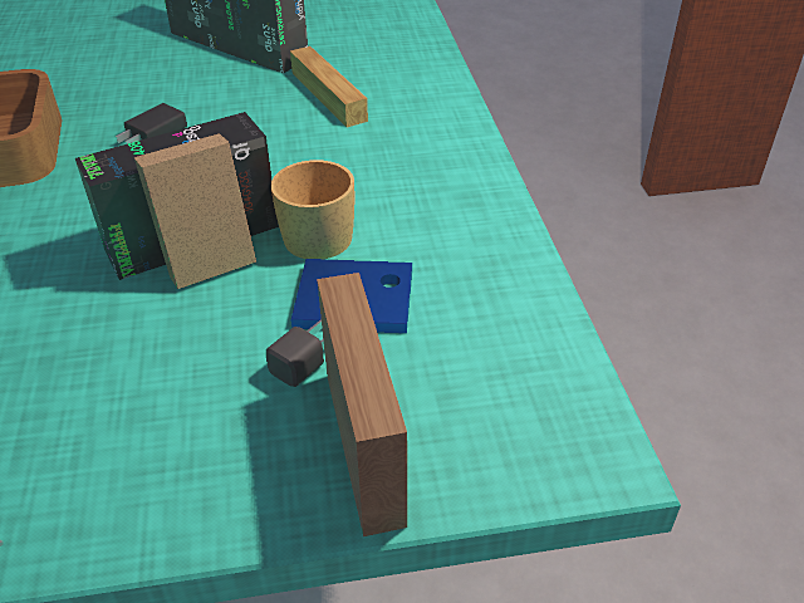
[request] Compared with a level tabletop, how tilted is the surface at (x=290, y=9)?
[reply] About 90°
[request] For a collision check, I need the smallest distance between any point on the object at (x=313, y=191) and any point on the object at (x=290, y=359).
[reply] About 77 mm
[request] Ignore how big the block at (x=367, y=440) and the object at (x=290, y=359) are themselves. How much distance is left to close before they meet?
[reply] About 6 mm
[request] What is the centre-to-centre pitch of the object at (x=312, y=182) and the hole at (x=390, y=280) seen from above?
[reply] About 81 mm
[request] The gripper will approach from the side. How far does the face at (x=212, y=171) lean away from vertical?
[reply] About 11°
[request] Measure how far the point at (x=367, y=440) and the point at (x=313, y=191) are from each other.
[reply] About 287 mm
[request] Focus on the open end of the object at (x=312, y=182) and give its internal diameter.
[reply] About 54 mm
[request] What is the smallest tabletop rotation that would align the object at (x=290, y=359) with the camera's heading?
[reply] About 38°
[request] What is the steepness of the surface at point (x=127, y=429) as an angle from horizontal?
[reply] About 0°
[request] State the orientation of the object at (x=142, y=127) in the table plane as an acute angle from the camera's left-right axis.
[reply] About 52°
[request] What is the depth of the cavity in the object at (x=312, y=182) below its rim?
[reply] About 41 mm
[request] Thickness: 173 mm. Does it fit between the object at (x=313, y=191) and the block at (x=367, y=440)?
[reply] No
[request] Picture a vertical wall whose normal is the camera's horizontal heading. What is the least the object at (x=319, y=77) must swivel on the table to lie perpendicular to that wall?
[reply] About 29°
